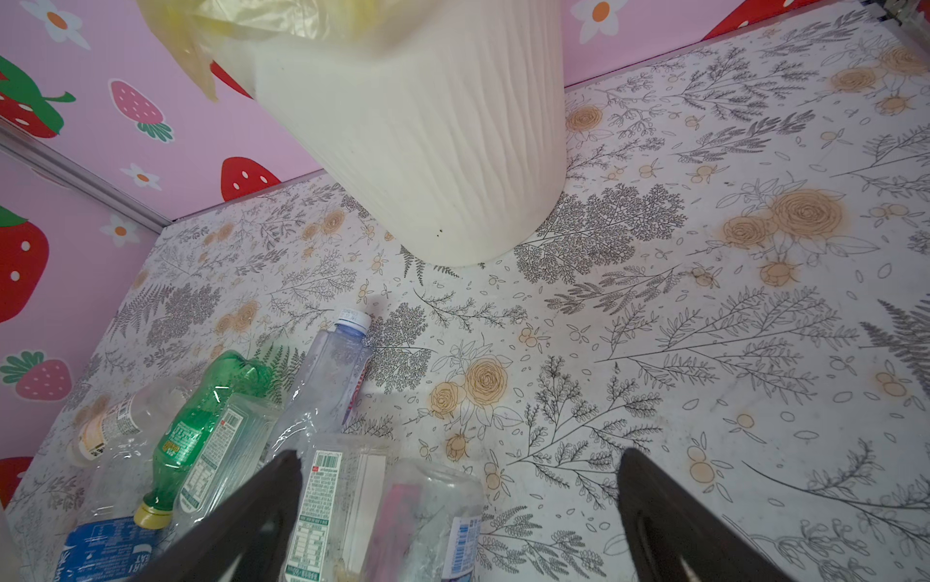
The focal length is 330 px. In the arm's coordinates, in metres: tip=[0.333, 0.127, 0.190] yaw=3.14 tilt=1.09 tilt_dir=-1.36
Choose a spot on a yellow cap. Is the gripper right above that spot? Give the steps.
Yellow cap: at (150, 518)
Where the gripper would land: (549, 493)
Gap right in the picture ≈ -0.371 m
Gap up in the picture ≈ -0.013 m
Picture right, in the arm's axes = (cos(yaw), sin(yaw)) = (cos(3.14), sin(3.14)) = (-1.000, 0.002)
Picture up, in the arm's axes = (-sin(yaw), cos(yaw)) = (-0.002, -1.000)
Move = gap right × picture right + gap up × picture up = -0.371 × (-1.000, 0.002) + (-0.013) × (-0.002, -1.000) = (0.371, 0.012) m
New position = tip + move = (0.333, 0.127) + (0.371, 0.012) = (0.704, 0.139) m
Distance to move = √(0.371² + 0.012²) = 0.371 m
Lined up (within 0.02 m)? 0.371 ≥ 0.02, so no
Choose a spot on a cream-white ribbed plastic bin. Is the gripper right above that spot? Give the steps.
Cream-white ribbed plastic bin: at (427, 118)
Where the gripper would land: (549, 493)
Gap right in the picture ≈ -0.019 m
Gap up in the picture ≈ 0.180 m
Picture right, in the arm's axes = (cos(yaw), sin(yaw)) = (cos(3.14), sin(3.14)) = (-1.000, 0.002)
Picture up, in the arm's axes = (-sin(yaw), cos(yaw)) = (-0.002, -1.000)
Move = gap right × picture right + gap up × picture up = -0.019 × (-1.000, 0.002) + 0.180 × (-0.002, -1.000) = (0.019, -0.180) m
New position = tip + move = (0.333, 0.127) + (0.019, -0.180) = (0.352, -0.053) m
Distance to move = √(0.019² + (-0.180)²) = 0.181 m
Lined up (within 0.02 m)? 0.181 ≥ 0.02, so no
